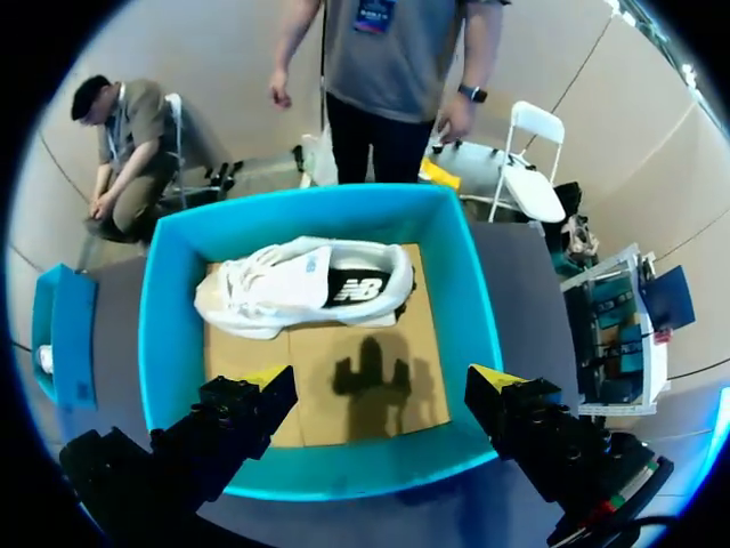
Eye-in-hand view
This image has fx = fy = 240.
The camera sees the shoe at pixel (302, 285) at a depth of 8.6 in.
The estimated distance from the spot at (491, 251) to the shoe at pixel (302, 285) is 13.9 in.
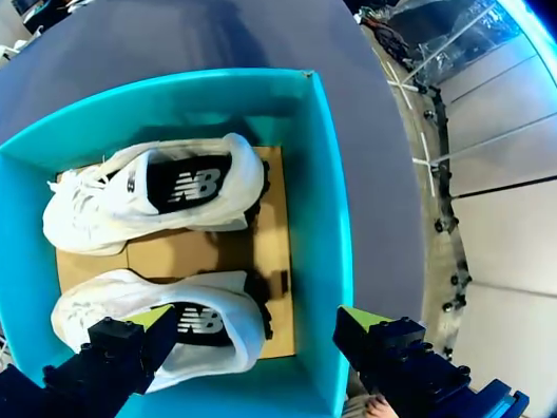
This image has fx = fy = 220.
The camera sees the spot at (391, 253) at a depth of 12.1 in.
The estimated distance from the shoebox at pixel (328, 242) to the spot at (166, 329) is 4.9 in.
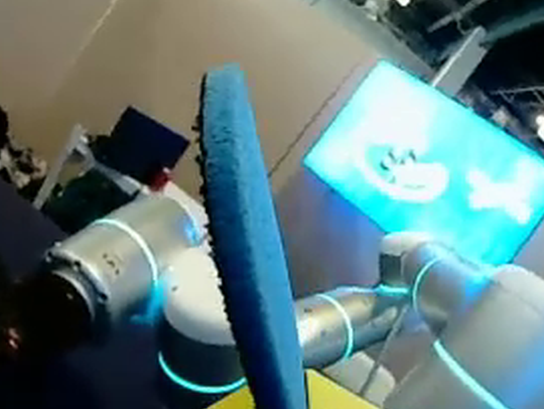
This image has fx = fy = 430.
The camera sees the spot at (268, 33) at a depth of 86.3 in.
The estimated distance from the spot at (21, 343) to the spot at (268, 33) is 86.6 in.
